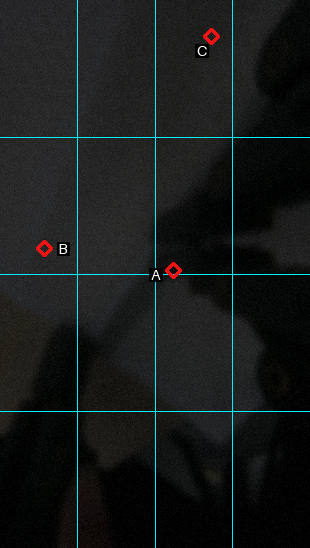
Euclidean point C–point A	3.2 in
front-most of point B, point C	point C
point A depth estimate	3.4 in
